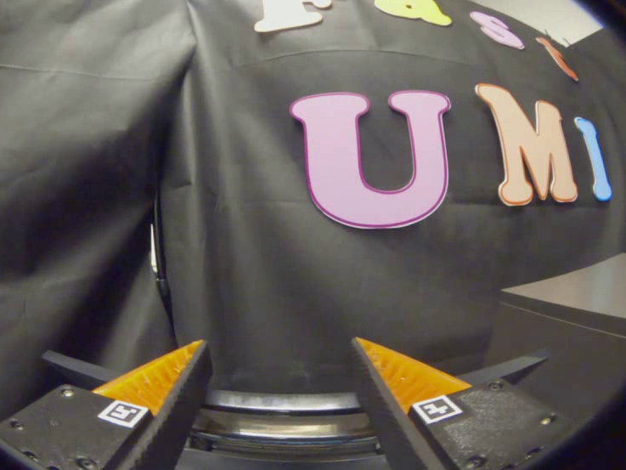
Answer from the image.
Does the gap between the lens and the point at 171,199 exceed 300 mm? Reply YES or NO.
YES
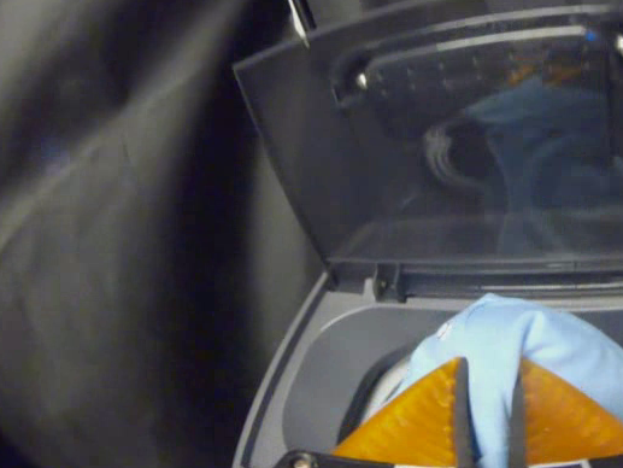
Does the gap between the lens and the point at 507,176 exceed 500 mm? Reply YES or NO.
NO
